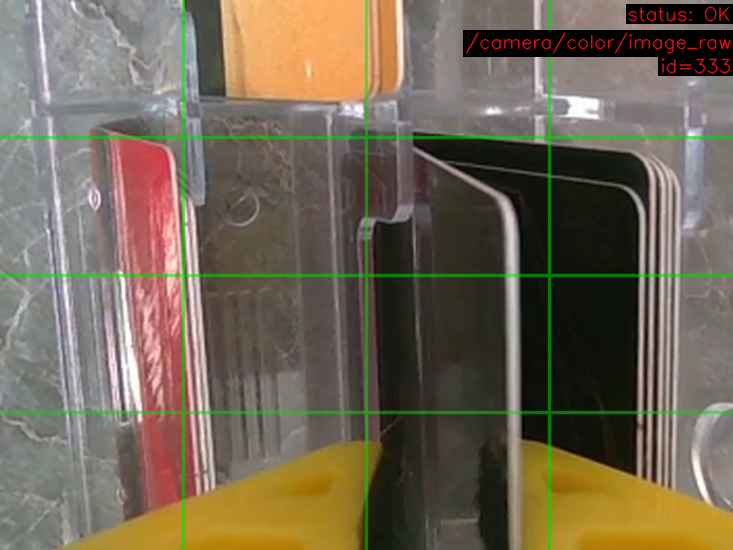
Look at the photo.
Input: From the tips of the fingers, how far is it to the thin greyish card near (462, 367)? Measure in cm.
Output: Approximately 1.7 centimeters.
